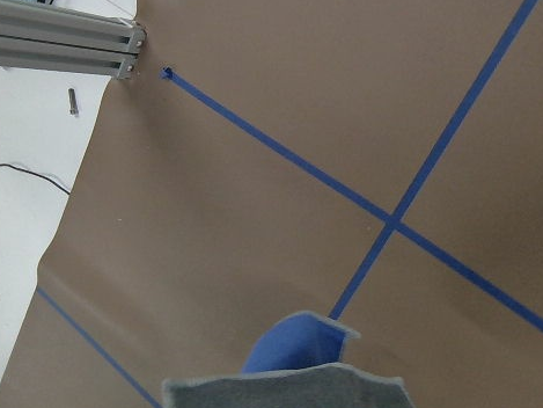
From where the picture was taken, the spot at pixel 441,247 is about 52.0 cm away.
Comparing how far the spot at pixel 24,137 and the spot at pixel 525,79 are from the camera, the farther is the spot at pixel 24,137.
The Euclidean distance from the spot at pixel 239,71 to the spot at pixel 441,247 measures 29.0 cm.
Ranking the spot at pixel 120,357 and the spot at pixel 291,12 by depth, the farther comes out as the spot at pixel 120,357.
